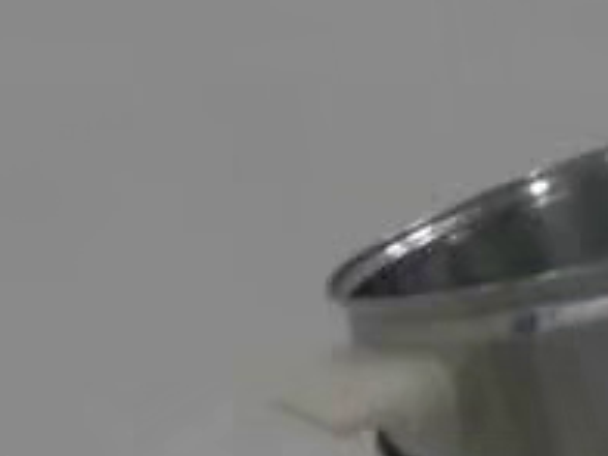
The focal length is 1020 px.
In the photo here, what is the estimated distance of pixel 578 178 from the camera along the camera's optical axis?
557mm

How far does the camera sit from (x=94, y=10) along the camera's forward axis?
0.666 m

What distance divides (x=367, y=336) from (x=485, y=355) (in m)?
0.052

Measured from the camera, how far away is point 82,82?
666mm

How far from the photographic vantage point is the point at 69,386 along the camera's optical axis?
67.9 centimetres

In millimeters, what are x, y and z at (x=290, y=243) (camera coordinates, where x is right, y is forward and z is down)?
(-12, 715, 11)

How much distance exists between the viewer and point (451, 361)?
1.137 ft

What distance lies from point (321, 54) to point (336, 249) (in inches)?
5.31

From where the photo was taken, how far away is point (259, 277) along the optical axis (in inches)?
27.95

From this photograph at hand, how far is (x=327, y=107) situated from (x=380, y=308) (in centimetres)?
37.0

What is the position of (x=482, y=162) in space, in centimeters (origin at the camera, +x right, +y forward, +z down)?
(12.2, 75.3, -4.5)

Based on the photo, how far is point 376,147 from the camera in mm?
730

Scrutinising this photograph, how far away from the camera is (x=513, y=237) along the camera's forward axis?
1.806 ft

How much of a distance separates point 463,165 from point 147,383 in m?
0.270

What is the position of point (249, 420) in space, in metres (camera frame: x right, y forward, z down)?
(-0.040, 0.714, 0.135)

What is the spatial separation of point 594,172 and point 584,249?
4.0cm

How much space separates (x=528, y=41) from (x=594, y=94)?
0.063m

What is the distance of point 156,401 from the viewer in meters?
0.696
